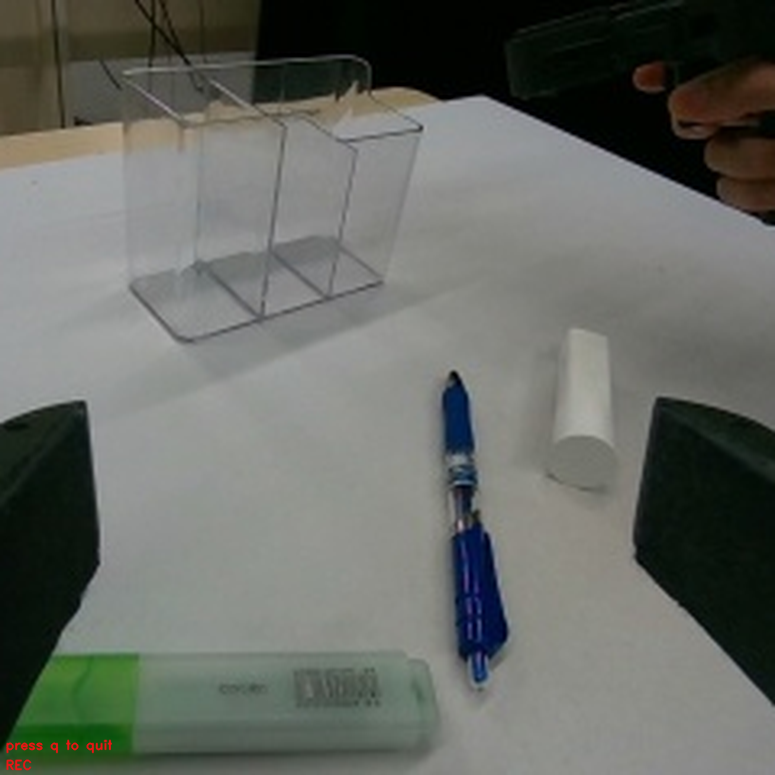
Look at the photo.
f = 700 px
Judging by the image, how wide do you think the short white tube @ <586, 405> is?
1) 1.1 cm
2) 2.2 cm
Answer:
2
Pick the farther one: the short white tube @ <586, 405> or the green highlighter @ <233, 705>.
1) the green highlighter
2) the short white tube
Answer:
2
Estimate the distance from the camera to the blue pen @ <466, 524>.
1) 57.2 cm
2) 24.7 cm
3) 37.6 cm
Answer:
2
